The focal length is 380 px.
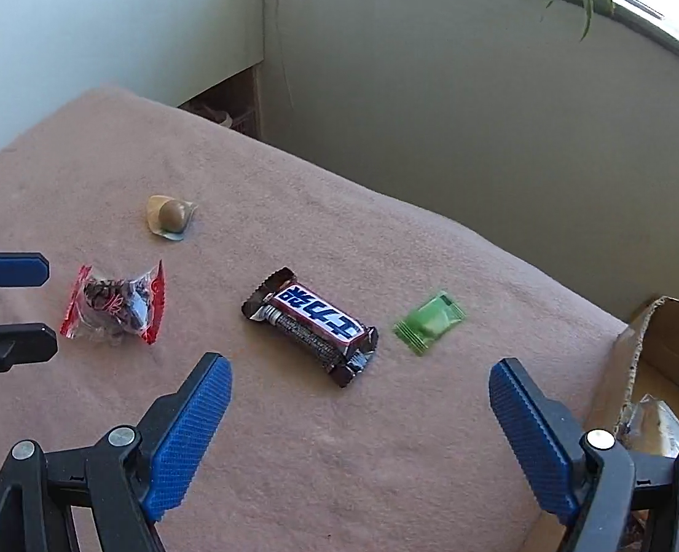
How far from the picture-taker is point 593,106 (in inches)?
17.06

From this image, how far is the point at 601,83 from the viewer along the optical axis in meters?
0.402

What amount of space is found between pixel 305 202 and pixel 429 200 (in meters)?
0.510

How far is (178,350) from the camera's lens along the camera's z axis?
0.217m

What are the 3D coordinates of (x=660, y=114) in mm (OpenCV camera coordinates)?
(473, -234, 370)

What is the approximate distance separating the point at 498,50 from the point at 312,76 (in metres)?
0.374

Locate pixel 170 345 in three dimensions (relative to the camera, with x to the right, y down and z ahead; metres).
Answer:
(-0.106, 0.044, 0.218)

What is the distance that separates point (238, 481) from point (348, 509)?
0.059 metres

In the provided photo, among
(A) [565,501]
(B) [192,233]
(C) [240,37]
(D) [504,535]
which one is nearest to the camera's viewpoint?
(A) [565,501]

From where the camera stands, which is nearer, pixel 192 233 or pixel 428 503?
pixel 428 503

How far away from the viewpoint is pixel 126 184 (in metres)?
0.298

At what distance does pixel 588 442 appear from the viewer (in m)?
0.066

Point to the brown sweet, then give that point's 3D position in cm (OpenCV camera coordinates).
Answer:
(170, 217), at (-12.8, -4.2, 26.3)

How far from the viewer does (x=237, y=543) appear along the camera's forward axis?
15.4 centimetres

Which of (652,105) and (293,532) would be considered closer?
(293,532)

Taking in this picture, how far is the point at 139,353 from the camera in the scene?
0.697 ft

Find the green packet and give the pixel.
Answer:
[429,323]

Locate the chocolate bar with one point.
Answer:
(310, 326)

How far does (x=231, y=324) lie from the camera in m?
0.230

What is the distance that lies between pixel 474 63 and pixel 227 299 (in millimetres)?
517
